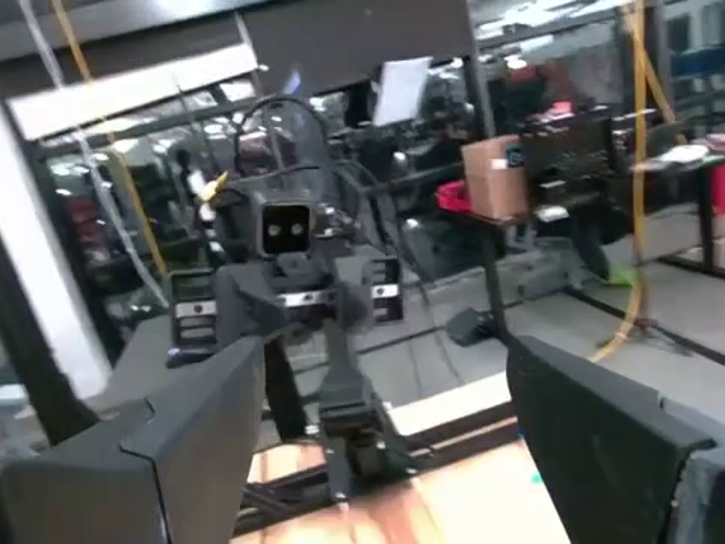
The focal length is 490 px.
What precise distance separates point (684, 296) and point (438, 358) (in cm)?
148.1

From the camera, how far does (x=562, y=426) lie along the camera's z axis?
0.09 metres

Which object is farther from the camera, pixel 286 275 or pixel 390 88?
pixel 390 88

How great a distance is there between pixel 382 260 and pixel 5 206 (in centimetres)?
353.4

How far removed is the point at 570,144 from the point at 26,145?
10.919ft

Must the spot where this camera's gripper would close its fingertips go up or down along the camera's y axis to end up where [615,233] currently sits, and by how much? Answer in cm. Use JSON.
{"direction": "up", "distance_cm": 26.4}

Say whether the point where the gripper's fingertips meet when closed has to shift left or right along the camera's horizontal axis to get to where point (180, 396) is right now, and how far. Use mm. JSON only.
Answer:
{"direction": "left", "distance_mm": 35}

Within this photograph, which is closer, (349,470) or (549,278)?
(349,470)

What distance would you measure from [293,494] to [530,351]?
2.279 ft

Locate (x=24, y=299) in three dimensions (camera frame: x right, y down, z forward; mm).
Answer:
(-399, 33, 560)

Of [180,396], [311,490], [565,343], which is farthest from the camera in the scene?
[565,343]

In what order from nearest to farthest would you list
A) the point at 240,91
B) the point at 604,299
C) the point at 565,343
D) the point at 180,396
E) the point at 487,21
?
1. the point at 180,396
2. the point at 565,343
3. the point at 604,299
4. the point at 240,91
5. the point at 487,21

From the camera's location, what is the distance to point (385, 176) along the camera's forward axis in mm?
3678

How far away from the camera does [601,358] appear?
245.0cm

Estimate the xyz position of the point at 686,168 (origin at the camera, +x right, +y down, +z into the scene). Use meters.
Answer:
(1.645, -0.525, 2.521)

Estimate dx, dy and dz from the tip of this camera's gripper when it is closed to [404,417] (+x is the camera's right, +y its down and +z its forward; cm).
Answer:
(6.5, 23.7, 75.1)

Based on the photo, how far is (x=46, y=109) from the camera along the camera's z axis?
3.11 m

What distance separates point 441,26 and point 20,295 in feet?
11.57

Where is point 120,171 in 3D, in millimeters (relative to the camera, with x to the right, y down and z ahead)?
(-1668, -689, 3289)

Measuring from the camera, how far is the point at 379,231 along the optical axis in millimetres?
3789

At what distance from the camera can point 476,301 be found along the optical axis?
348.6 centimetres

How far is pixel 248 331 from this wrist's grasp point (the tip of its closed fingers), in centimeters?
25.0

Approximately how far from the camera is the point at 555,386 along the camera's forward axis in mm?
86

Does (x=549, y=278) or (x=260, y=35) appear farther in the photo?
(x=549, y=278)

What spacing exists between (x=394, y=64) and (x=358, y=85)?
0.44 meters

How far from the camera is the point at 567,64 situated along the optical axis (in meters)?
3.73

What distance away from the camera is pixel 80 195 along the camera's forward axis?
3.30 m
